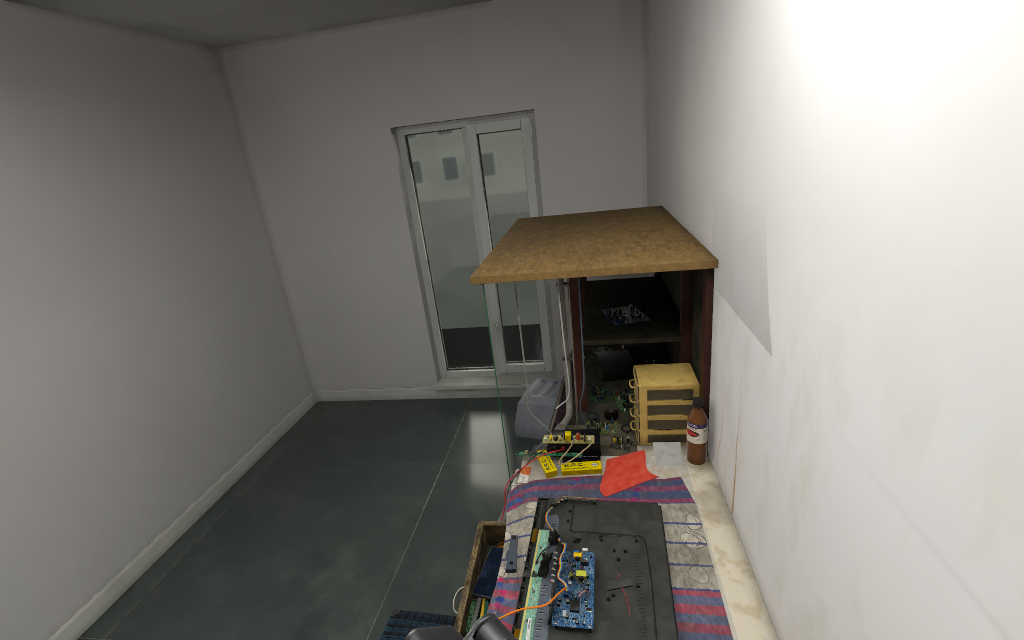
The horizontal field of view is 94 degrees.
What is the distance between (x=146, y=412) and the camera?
2.478 meters

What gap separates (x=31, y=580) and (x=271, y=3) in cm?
278.5

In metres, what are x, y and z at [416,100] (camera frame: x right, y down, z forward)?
(-0.603, -1.385, 3.001)

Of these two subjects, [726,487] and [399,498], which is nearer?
[726,487]

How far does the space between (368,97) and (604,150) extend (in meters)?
1.537

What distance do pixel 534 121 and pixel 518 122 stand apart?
102 mm

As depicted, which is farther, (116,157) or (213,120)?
(213,120)

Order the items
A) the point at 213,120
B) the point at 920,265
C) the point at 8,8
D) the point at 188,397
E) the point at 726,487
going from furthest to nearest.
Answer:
the point at 213,120, the point at 188,397, the point at 8,8, the point at 726,487, the point at 920,265

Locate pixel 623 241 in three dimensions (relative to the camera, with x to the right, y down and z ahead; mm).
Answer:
(401, -283, 1712)

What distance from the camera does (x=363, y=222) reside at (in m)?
3.344

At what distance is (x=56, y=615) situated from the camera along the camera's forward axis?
6.659ft

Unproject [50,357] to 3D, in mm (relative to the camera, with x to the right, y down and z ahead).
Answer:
(-1997, 162, 2058)

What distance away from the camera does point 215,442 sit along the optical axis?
2909 millimetres

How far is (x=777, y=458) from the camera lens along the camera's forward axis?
979 millimetres

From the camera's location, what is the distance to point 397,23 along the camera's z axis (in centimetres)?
285.9

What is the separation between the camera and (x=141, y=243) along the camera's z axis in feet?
8.201

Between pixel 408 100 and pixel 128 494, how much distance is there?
2.658 metres

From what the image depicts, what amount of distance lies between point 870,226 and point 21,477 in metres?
2.890

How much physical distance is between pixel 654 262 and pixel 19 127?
2.627m

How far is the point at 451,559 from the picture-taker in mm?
2271

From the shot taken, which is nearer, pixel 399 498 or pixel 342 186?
pixel 399 498

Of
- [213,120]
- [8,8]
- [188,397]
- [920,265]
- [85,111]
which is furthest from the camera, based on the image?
[213,120]

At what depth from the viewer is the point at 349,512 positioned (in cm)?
265.5
